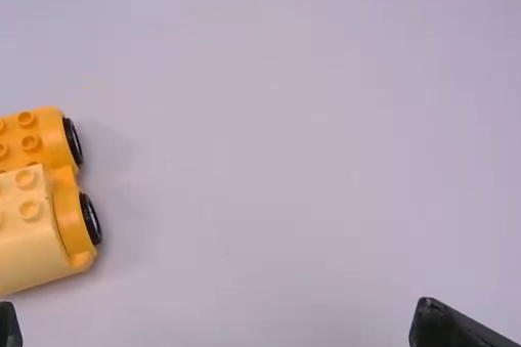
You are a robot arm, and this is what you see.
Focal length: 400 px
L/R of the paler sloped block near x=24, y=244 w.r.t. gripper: left
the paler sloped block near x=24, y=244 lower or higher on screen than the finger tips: higher
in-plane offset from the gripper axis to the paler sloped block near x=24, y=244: left by 8.2 cm / down by 2.8 cm
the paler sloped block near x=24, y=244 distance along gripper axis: 7.0 cm
